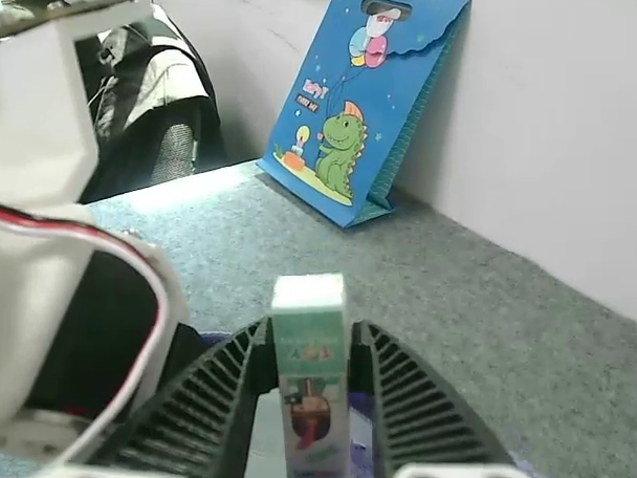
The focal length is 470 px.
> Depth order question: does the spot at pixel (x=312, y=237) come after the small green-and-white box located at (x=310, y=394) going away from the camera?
yes
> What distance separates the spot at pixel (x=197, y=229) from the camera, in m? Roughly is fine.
about 0.54 m
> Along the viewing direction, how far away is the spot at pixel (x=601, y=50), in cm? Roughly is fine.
about 39 cm
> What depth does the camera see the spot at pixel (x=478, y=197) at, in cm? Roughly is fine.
about 53 cm
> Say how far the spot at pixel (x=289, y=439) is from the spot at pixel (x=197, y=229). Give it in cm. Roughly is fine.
about 43 cm
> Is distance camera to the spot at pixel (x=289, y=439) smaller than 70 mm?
no
